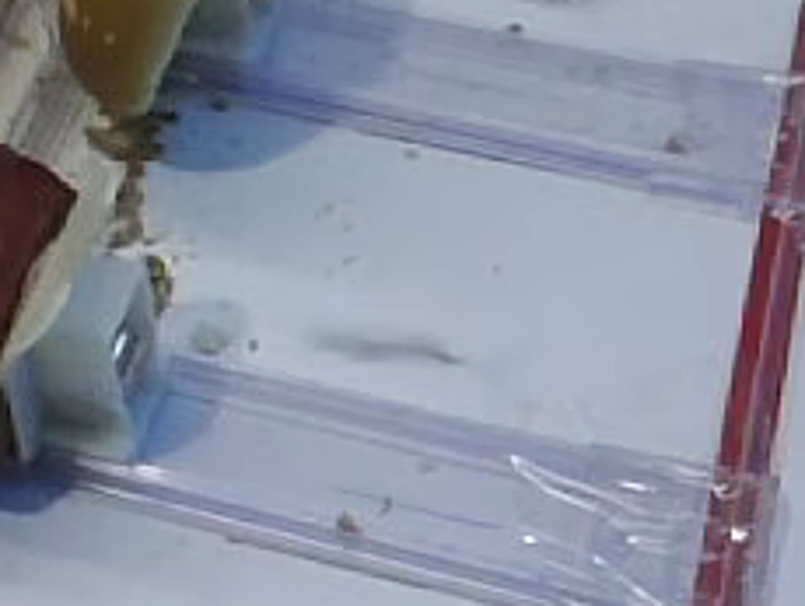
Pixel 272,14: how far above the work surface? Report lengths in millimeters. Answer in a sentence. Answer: It's 0 mm up.
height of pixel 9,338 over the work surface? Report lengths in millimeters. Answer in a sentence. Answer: Its height is 48 mm.
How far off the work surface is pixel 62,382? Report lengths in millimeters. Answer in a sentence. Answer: It's 30 mm up.
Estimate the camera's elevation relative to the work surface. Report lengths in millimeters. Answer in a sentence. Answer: It's 296 mm up.
